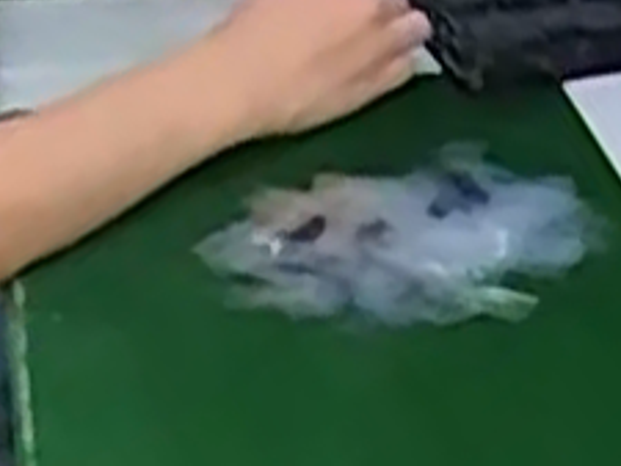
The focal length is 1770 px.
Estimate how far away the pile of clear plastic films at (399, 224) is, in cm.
83.4
